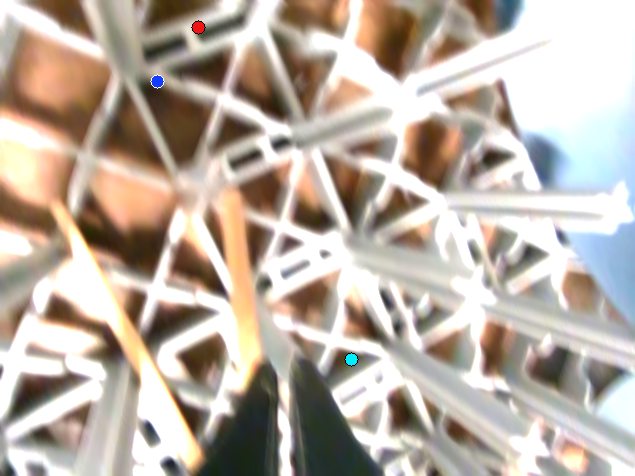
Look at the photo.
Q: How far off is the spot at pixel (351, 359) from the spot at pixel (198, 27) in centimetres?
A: 15.4 cm.
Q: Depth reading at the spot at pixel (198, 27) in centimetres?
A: 15.7 cm.
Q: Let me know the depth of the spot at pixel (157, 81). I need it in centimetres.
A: 15.4 cm.
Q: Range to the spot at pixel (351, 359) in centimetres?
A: 20.1 cm.
